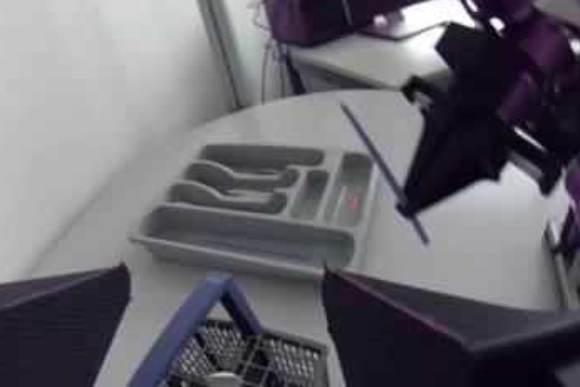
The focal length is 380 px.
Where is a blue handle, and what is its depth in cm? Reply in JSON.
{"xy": [217, 290], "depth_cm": 25.7}
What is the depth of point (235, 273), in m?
0.549
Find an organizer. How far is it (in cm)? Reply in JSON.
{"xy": [295, 225], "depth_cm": 54.1}
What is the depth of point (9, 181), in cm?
64.5
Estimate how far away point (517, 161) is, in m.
0.218
